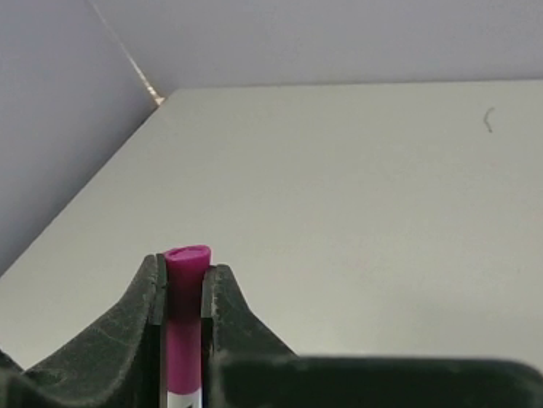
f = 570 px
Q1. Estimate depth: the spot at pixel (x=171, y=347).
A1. 148 millimeters

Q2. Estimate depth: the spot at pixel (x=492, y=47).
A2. 542 millimeters

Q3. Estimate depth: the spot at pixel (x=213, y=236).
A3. 571 millimeters

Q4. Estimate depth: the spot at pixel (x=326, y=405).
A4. 33 millimeters

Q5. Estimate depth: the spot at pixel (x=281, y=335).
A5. 448 millimeters

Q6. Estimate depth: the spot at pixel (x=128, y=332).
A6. 94 millimeters

